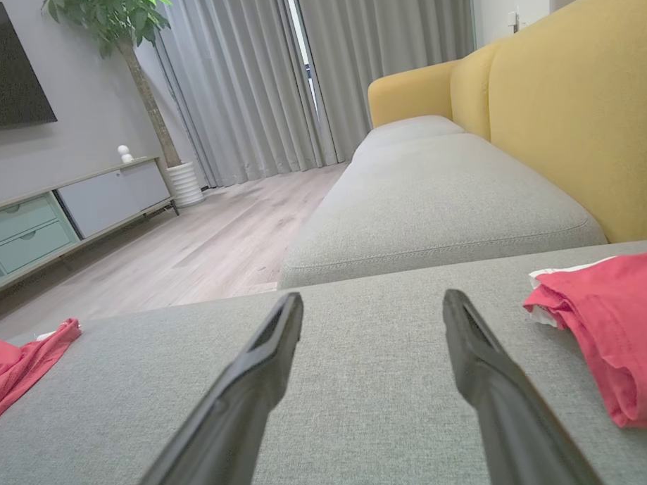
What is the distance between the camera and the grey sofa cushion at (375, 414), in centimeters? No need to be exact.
21 centimeters
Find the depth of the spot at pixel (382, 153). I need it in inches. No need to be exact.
50 inches
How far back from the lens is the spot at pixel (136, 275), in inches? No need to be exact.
75 inches
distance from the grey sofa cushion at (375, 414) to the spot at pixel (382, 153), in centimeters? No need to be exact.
114 centimeters
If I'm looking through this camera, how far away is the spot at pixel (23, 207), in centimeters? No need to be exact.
200 centimeters
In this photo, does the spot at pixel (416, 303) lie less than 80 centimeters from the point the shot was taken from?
Yep
